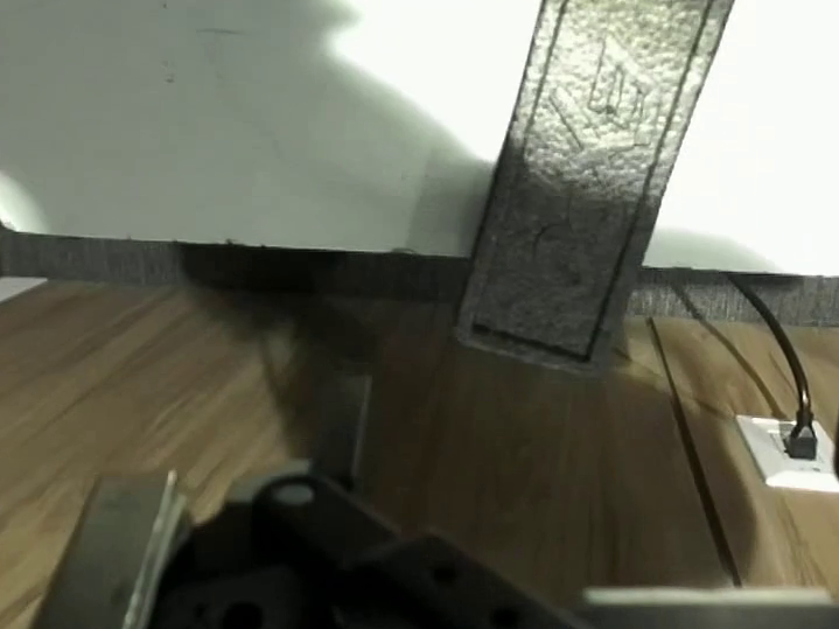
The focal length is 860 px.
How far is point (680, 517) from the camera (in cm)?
69.5
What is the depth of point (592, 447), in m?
0.815
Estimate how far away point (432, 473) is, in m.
0.759
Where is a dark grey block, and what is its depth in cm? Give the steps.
Position in the image: (636, 4)
Endpoints: (509, 129), (669, 174)
Apparent span = sqrt((669 - 509)^2 + (174 - 129)^2) = 166 px
True span ≈ 5.1 cm
Depth = focal length * true span / apparent span = 860 * 5.1 / 166 = 26.4 cm
